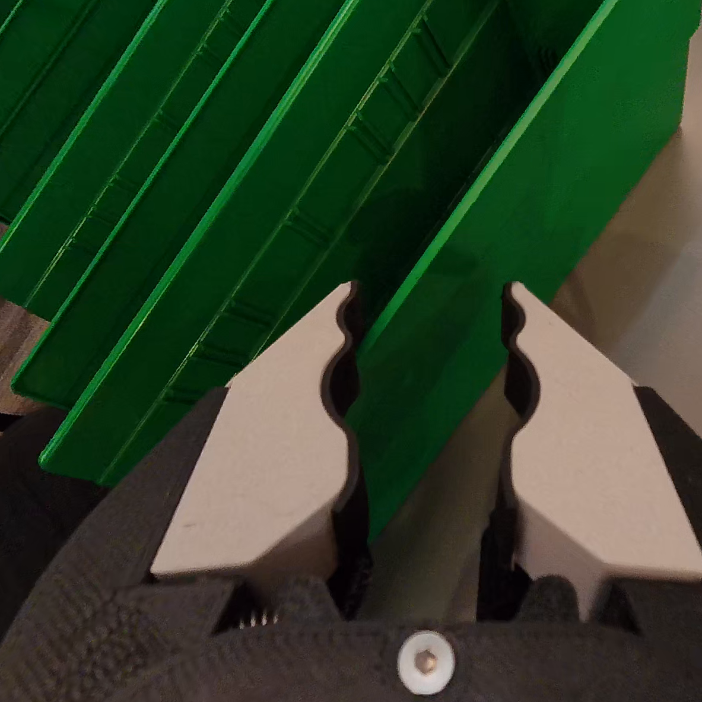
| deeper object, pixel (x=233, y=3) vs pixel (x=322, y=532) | pixel (x=233, y=3) |
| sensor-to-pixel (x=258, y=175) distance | 0.183 m |
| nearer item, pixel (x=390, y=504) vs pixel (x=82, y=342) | pixel (x=390, y=504) |
